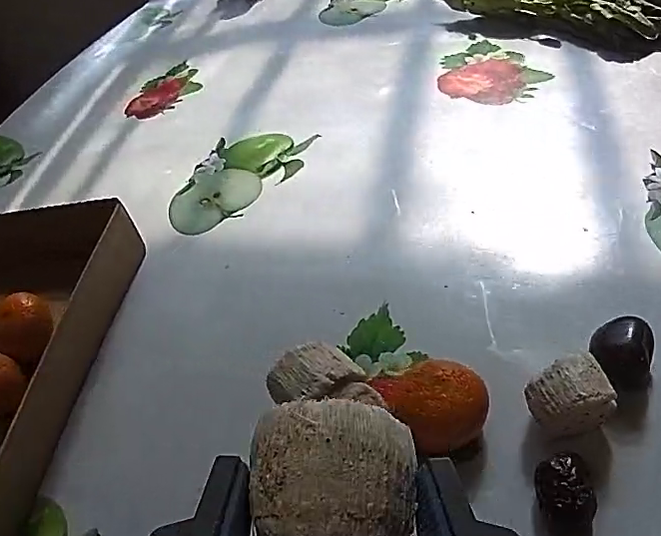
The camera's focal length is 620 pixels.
### Is pixel column 635, row 339 or is pixel column 179, row 315 the farther one from the camera?
Pixel column 179, row 315.

### Which one is closer up, pixel column 89, row 268 or pixel column 199, row 199?
Pixel column 89, row 268.

### Find which of pixel column 106, row 164 and pixel column 457, row 529 lies farther from the camera.
Pixel column 106, row 164.

### Find the real distance, not the image one, between pixel column 635, row 339 and pixel column 106, row 164.
14.6 inches.

### Let me know the depth of pixel column 593, row 74.
13.7 inches.

### how far between pixel column 593, row 74 and pixel column 457, row 529
13.5 inches.

